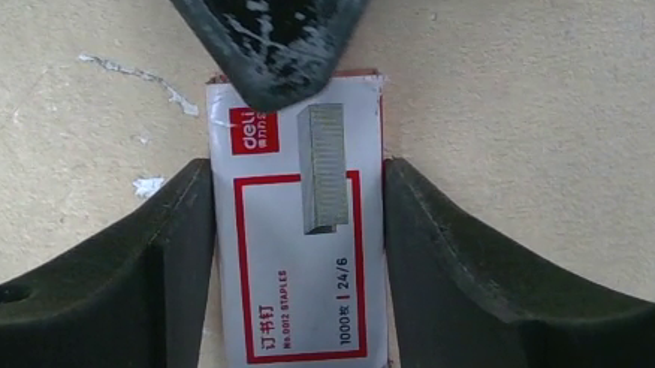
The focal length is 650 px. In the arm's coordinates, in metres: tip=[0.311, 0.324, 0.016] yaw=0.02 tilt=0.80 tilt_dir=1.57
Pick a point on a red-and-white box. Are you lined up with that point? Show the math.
Red-and-white box: pixel (304, 268)
Spot straight below the gripper: (298, 169)
Error right in the picture ≈ 0.002 m
Error up in the picture ≈ -0.019 m
Picture right, in the arm's axes = (cos(yaw), sin(yaw)) = (cos(0.02), sin(0.02)) = (1.000, 0.020)
Picture up, in the arm's axes = (-sin(yaw), cos(yaw)) = (-0.020, 1.000)
Move = error right × picture right + error up × picture up = 0.002 × (1.000, 0.020) + (-0.019) × (-0.020, 1.000) = (0.002, -0.019) m
Target = tip + move = (0.311, 0.324) + (0.002, -0.019) = (0.313, 0.305) m
Length of the move = √(0.002² + (-0.019)²) = 0.019 m
Lined up (within 0.02 m)? 0.019 < 0.02, so yes
